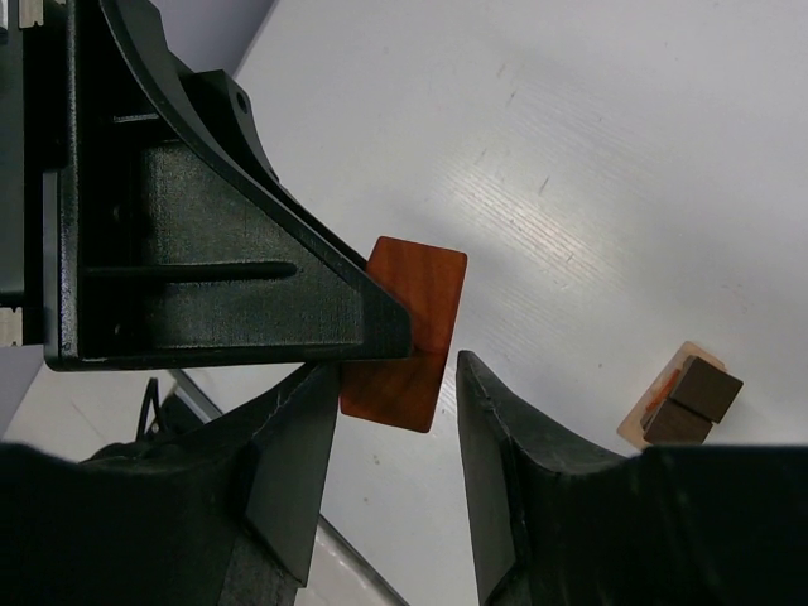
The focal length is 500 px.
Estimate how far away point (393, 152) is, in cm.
48.7
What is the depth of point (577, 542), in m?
0.04
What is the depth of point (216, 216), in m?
0.13
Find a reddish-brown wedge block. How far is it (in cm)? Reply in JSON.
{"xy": [392, 392], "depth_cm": 15.0}
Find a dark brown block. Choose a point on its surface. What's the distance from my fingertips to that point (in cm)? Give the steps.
Where the fingertips would meet: pixel (396, 362), depth ≈ 14.9 cm
Dark brown block: pixel (705, 390), depth ≈ 30.1 cm
Ahead = object depth − fingertip depth = 30.1 − 14.9 = 15.2 cm
Right of the fingertips ≈ 18.3 cm
Down from the fingertips ≈ 3.7 cm
Total distance = √(ahead² + right² + down²) = √(15.2² + 18.3² + 3.7²) = 24.1 cm
